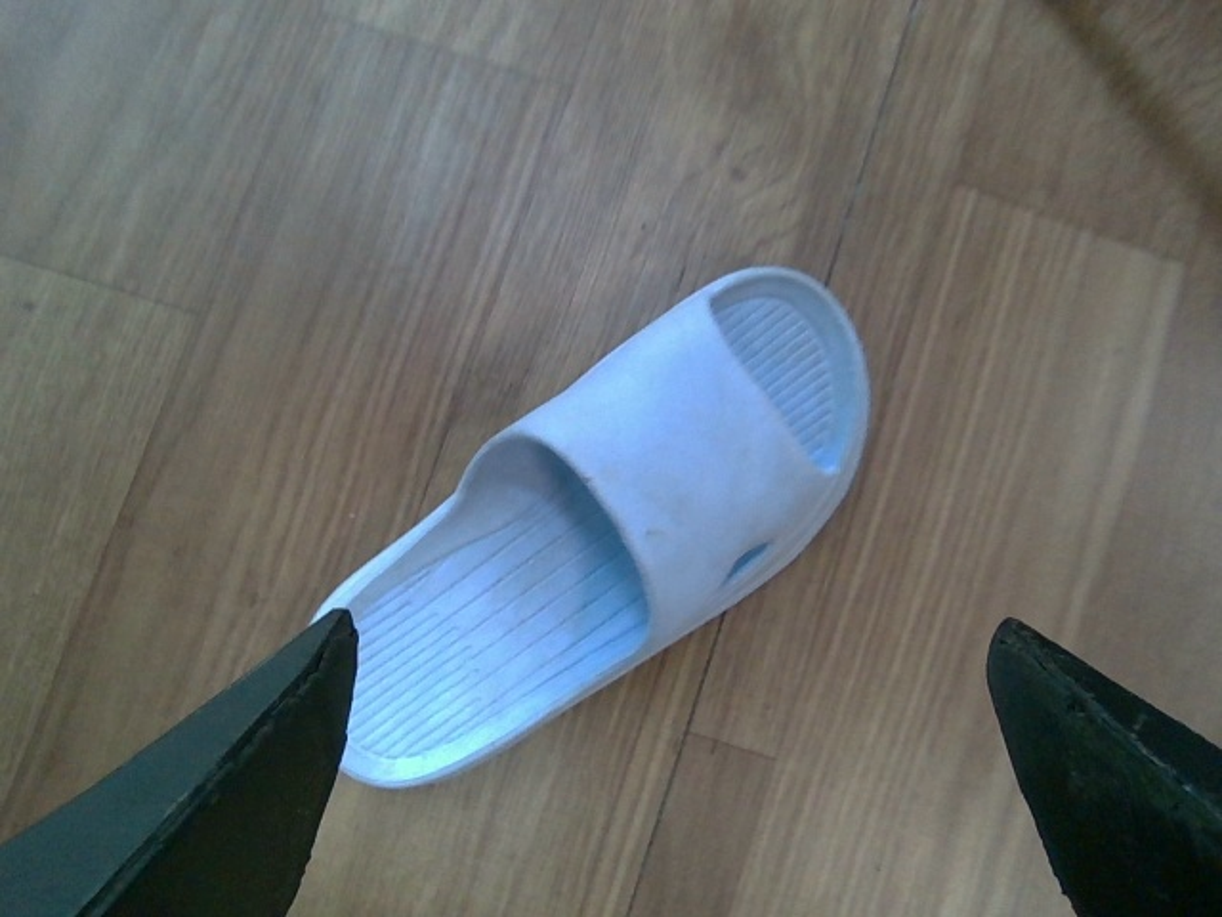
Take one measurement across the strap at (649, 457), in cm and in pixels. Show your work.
Real size ~ 8.0 cm
Edges: (588, 373), (732, 569)
Size in the image = sqrt((732 - 588)**2 + (569 - 373)**2) = 243 px
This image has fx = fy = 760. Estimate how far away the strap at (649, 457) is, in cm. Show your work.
Depth = focal length * real size / size in the image = 760 * 8.0 / 243 = 25.0 cm
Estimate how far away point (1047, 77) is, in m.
0.32
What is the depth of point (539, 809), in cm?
27.9
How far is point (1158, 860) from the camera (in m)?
0.07
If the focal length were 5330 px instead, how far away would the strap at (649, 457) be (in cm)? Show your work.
Depth = focal length * real size / size in the image = 5330 * 8.0 / 243 = 175.5 cm
